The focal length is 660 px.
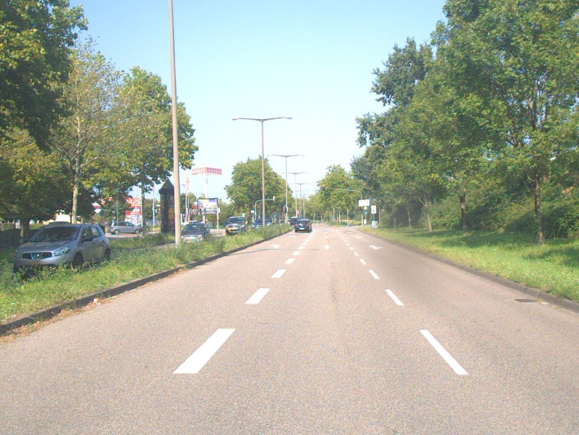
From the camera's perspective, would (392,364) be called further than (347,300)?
No

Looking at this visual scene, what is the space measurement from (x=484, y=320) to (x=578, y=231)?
20.4 m

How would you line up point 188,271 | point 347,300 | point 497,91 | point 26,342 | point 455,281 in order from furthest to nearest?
point 497,91
point 188,271
point 455,281
point 347,300
point 26,342

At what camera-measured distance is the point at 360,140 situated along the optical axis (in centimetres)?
7907

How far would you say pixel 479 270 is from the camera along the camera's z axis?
19.5 metres

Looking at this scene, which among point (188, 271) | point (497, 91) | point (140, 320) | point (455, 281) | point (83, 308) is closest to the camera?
point (140, 320)

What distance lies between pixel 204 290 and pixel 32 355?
301 inches

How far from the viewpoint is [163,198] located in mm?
62389

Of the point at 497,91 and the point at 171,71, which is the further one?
the point at 497,91

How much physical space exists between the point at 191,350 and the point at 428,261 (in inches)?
746

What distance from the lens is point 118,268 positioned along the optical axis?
651 inches

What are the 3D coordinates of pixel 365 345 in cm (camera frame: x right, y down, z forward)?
(100, 159, 860)

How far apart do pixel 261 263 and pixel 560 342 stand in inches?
667

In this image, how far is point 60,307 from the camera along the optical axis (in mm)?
11173

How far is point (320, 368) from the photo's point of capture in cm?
724

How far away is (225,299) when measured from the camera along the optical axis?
1374 cm

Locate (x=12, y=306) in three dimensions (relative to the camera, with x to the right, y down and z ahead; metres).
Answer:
(-4.22, 1.29, 10.35)

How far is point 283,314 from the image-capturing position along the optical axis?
11.5m

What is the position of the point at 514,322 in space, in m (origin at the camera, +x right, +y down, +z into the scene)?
(3.63, 1.61, 10.46)

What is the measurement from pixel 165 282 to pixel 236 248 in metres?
15.7

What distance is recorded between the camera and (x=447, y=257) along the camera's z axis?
25.8 meters

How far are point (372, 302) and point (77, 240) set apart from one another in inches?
425

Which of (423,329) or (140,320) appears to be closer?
(423,329)
